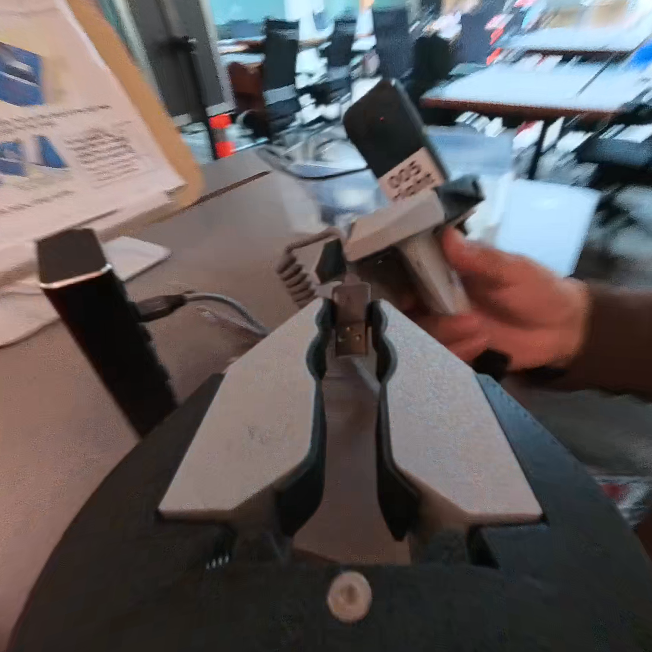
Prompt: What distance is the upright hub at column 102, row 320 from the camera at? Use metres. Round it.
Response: 0.16

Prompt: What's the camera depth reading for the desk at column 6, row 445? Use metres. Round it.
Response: 0.30

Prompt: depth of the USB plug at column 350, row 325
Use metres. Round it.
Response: 0.14

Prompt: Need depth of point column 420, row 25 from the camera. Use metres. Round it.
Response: 4.43

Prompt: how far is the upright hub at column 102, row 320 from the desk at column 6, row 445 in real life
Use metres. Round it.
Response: 0.22

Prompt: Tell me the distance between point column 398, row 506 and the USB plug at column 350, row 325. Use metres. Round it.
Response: 0.08

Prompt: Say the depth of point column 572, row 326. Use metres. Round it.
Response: 0.25

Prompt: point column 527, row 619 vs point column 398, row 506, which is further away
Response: point column 398, row 506

